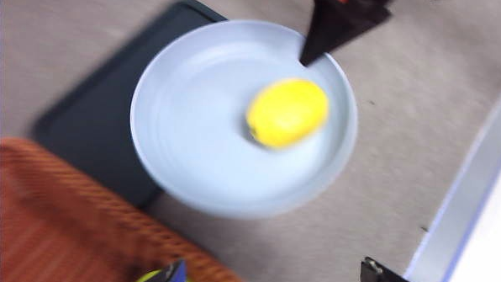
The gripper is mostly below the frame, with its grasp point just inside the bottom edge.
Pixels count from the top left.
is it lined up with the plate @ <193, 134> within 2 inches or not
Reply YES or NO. NO
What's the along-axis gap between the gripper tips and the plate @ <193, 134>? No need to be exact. 26 centimetres
